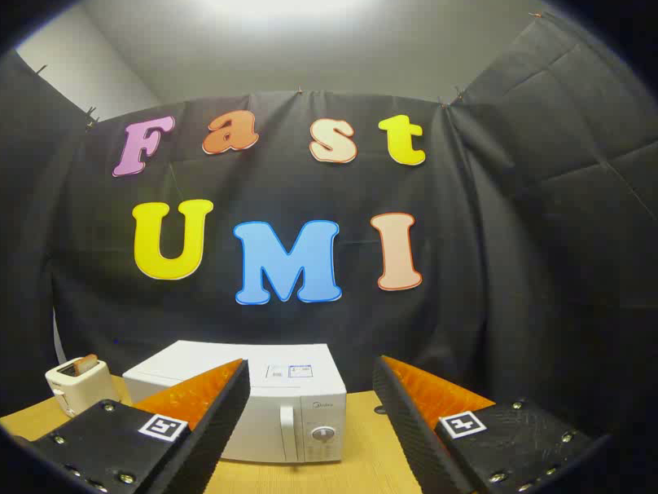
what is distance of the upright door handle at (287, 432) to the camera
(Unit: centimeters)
30.3 cm
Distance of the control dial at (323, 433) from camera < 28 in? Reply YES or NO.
YES
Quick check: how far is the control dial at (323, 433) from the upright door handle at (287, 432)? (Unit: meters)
0.062 m
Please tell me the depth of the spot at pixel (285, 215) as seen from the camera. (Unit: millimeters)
860 mm
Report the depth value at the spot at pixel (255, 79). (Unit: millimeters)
1746 mm
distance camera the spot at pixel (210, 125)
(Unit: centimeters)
89.9 cm
